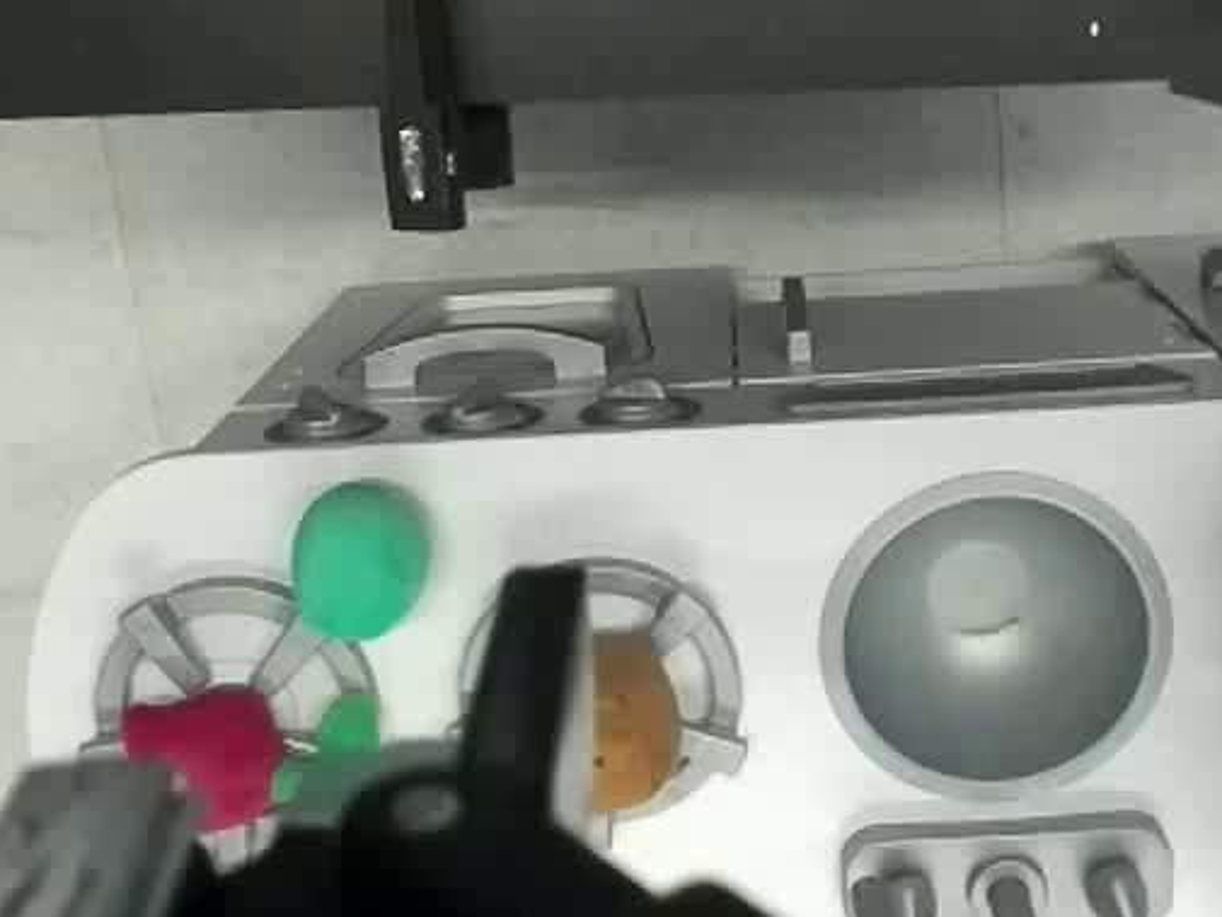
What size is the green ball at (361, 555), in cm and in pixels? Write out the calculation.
True size ≈ 6.9 cm
Edge pixels: (361, 482), (361, 639)
Size in pixels = 639 − 482 = 157 px
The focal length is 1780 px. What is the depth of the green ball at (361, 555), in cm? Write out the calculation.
Distance from the camera = focal length × true size ÷ size in pixels = 1780 × 6.9 ÷ 157 = 78.2 cm
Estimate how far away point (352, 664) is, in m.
0.827
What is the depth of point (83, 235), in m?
1.250
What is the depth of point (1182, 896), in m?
0.859
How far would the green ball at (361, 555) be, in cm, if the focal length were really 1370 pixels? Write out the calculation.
Distance from the camera = focal length × true size ÷ size in pixels = 1370 × 6.9 ÷ 157 = 60.2 cm
